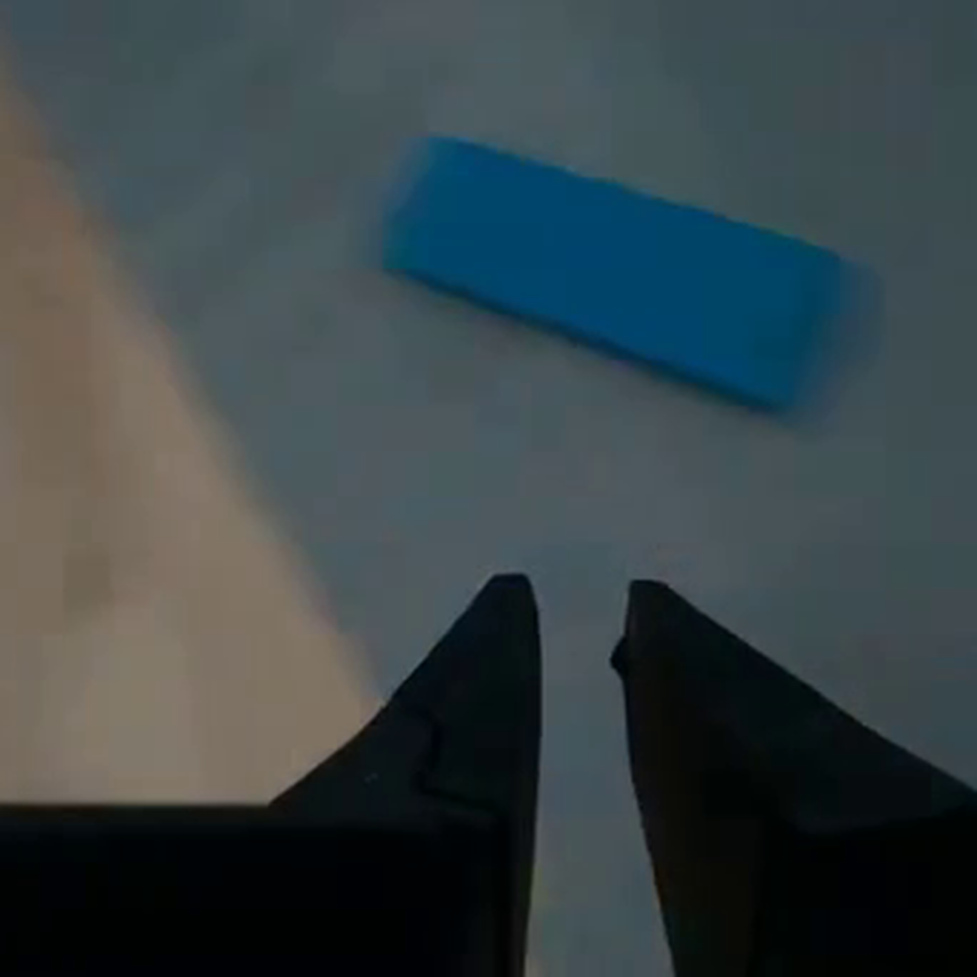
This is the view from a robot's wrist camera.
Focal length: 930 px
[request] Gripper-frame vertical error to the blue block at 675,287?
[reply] 2.5 cm up
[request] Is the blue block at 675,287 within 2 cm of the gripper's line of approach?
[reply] No
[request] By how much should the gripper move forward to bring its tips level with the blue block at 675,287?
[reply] 8.6 cm
